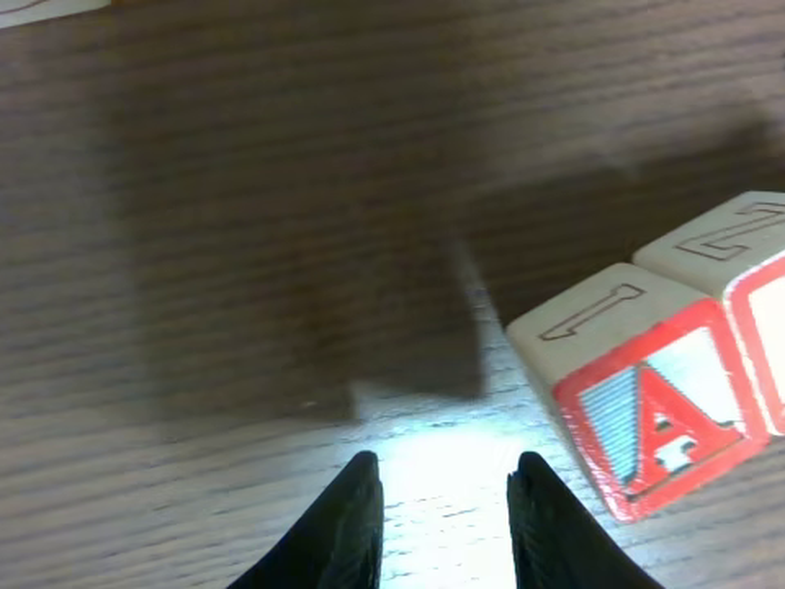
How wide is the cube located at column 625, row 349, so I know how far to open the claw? 3.0 cm.
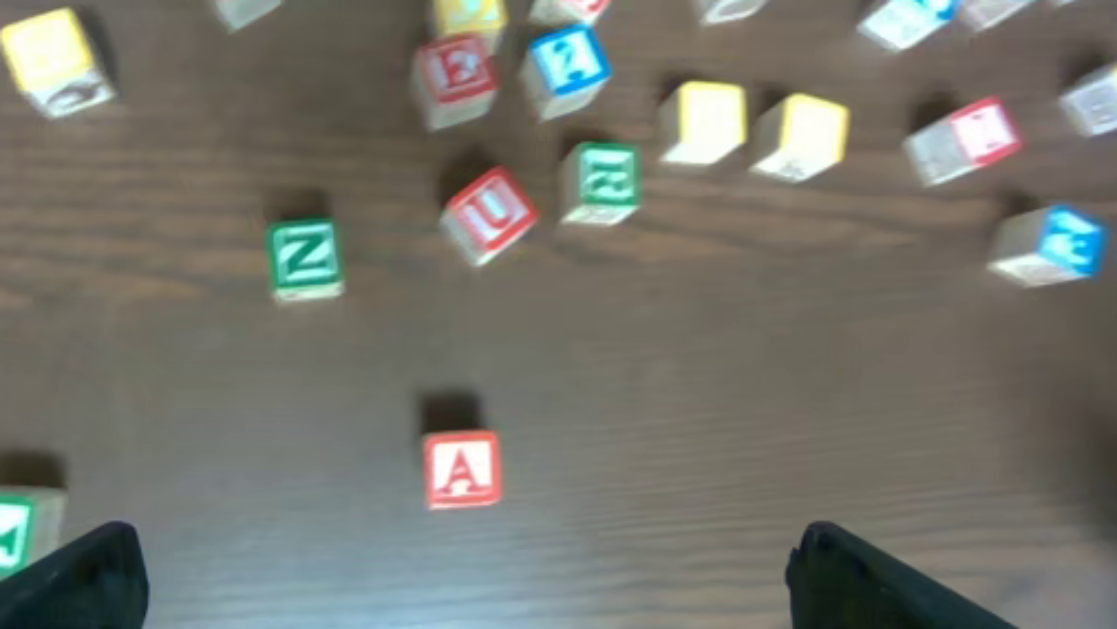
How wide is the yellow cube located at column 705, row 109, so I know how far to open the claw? 3.9 cm.
